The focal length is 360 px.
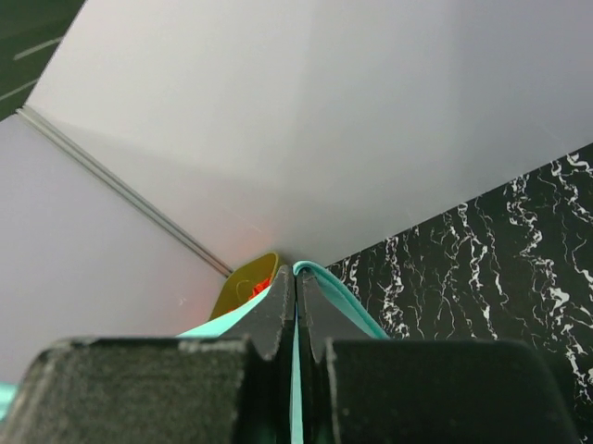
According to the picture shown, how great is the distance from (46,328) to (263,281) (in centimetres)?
55.5

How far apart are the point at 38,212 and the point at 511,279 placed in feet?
3.607

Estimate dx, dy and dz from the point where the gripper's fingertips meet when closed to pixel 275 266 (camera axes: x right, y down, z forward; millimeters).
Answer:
(-71, 102, 928)

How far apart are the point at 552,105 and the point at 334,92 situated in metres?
0.461

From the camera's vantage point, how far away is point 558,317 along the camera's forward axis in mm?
611

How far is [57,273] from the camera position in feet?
2.883

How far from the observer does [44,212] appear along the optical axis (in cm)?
90.9

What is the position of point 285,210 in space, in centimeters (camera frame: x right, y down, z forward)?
(-4.2, -4.5, 106.1)

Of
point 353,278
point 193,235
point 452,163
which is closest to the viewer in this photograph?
point 452,163

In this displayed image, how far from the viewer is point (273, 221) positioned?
1.097m

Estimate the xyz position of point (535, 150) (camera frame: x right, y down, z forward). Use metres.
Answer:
(0.542, -0.175, 0.829)

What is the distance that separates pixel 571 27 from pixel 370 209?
565 mm

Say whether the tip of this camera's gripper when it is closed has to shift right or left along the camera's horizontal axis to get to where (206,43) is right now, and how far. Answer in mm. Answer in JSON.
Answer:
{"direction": "left", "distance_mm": 200}

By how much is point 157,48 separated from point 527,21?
75.0 cm

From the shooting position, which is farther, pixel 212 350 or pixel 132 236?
pixel 132 236

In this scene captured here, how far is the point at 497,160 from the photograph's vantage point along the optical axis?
33.82 inches

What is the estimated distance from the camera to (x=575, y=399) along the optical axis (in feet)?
1.717

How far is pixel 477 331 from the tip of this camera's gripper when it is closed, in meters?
0.670

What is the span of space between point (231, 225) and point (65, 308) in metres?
0.486

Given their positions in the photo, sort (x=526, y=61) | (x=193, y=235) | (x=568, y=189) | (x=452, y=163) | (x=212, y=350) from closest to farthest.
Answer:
1. (x=212, y=350)
2. (x=526, y=61)
3. (x=568, y=189)
4. (x=452, y=163)
5. (x=193, y=235)

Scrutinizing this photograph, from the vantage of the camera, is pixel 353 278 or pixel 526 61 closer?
pixel 526 61

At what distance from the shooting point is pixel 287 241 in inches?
45.21

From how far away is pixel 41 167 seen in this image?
94.5 cm

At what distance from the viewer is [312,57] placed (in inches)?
30.04

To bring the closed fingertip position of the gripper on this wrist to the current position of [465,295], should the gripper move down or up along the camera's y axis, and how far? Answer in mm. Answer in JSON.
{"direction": "down", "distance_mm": 128}

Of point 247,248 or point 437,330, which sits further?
point 247,248

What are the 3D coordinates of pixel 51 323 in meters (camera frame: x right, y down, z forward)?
(-0.573, 0.224, 0.827)
